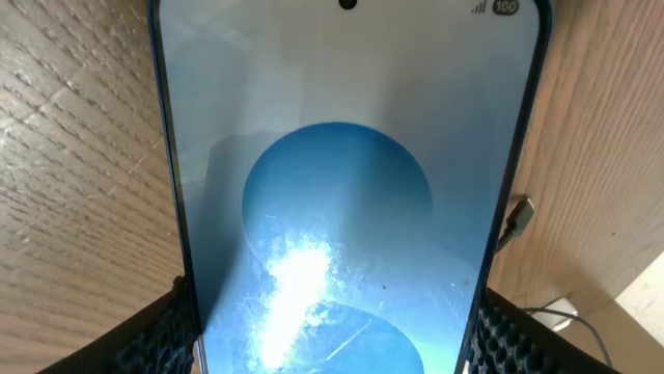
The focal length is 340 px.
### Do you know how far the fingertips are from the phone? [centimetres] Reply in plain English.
Something like 5.7 centimeters.

